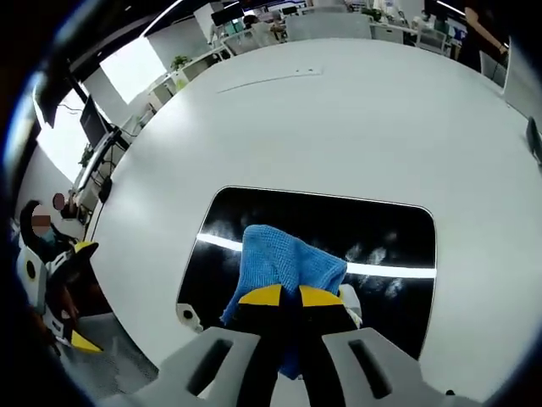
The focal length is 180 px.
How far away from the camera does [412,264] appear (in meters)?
0.108

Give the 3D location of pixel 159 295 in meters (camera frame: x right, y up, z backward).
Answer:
(-0.150, -0.110, -0.163)

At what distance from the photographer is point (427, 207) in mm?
130

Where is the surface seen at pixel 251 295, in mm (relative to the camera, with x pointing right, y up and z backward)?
(-17, -51, -93)

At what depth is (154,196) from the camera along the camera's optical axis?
257 mm

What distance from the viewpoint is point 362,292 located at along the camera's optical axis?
113 millimetres

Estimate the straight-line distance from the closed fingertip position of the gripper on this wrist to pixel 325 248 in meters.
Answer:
0.034

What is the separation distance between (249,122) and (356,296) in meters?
0.282

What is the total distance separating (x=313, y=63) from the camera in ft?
1.211

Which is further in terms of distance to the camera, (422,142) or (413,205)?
(422,142)

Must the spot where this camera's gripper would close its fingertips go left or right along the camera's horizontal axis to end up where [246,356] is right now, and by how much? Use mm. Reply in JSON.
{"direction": "left", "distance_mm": 24}

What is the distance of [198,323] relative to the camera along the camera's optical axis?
13.2 cm

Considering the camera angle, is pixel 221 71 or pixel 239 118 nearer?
pixel 239 118

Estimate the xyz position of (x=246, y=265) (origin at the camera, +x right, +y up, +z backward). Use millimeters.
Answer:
(-25, -43, -123)

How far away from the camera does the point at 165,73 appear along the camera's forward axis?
9.683 feet

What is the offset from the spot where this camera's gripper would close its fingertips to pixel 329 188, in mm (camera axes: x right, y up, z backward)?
(37, 73, -42)

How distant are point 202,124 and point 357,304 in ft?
1.315

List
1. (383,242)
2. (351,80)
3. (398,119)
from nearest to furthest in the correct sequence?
(383,242) → (398,119) → (351,80)

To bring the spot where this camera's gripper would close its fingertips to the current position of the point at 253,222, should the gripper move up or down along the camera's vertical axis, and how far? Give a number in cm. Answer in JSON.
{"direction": "up", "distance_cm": 4.0}

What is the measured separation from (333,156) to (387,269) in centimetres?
13.0

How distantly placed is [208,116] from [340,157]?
31.2 cm

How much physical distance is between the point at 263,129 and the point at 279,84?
177mm

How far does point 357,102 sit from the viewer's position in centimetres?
23.0

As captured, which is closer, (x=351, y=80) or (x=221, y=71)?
(x=351, y=80)

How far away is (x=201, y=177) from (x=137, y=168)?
298 millimetres

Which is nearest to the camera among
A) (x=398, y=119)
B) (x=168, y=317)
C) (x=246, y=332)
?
(x=246, y=332)

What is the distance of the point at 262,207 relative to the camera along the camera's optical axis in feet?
0.574
